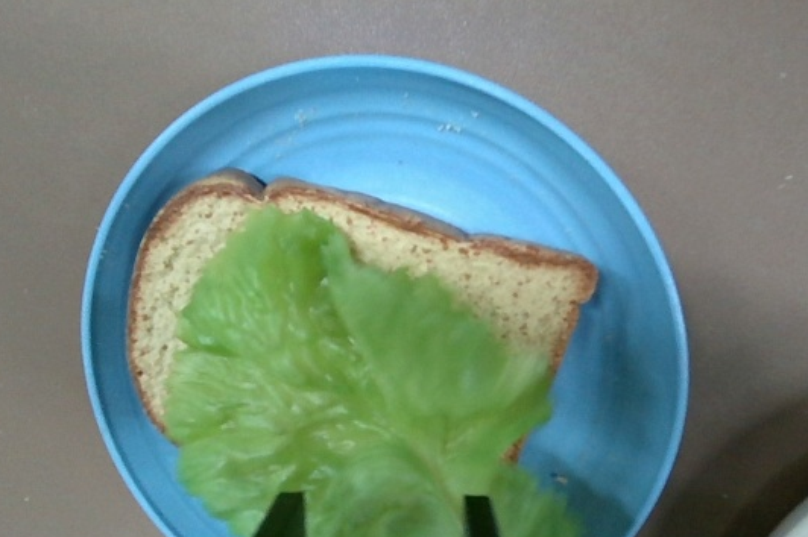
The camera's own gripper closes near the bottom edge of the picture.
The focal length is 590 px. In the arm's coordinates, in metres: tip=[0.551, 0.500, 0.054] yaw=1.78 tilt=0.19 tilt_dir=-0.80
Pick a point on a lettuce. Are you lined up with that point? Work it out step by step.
Lettuce: at (344, 402)
Where the gripper would land: (389, 518)
Offset right in the picture: about -0.015 m
Offset up in the picture: about 0.031 m
Picture right, in the arm's axes = (cos(yaw), sin(yaw)) = (cos(1.78), sin(1.78)) = (-0.208, 0.978)
Picture up, in the arm's axes = (-sin(yaw), cos(yaw)) = (-0.978, -0.208)
Move = offset right * picture right + offset up * picture up = -0.015 * (-0.208, 0.978) + 0.031 * (-0.978, -0.208) = (-0.027, -0.021) m
Goal = tip + move = (0.551, 0.500) + (-0.027, -0.021) = (0.524, 0.479) m
Length of the move = sqrt((-0.027)^2 + (-0.021)^2) = 0.034 m
Lined up (within 0.02 m)? 0.034 >= 0.02, so no
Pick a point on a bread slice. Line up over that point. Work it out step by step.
Bread slice: at (497, 282)
Where the gripper would land: (389, 518)
Offset right in the picture: about 0.029 m
Offset up in the picture: about 0.064 m
Picture right, in the arm's axes = (cos(yaw), sin(yaw)) = (cos(1.78), sin(1.78)) = (-0.208, 0.978)
Picture up, in the arm's axes = (-sin(yaw), cos(yaw)) = (-0.978, -0.208)
Move = offset right * picture right + offset up * picture up = 0.029 * (-0.208, 0.978) + 0.064 * (-0.978, -0.208) = (-0.069, 0.015) m
Goal = tip + move = (0.551, 0.500) + (-0.069, 0.015) = (0.482, 0.515) m
Length of the move = sqrt((-0.069)^2 + 0.015^2) = 0.071 m
Lined up before moving (within 0.02 m)? 0.071 >= 0.02, so no
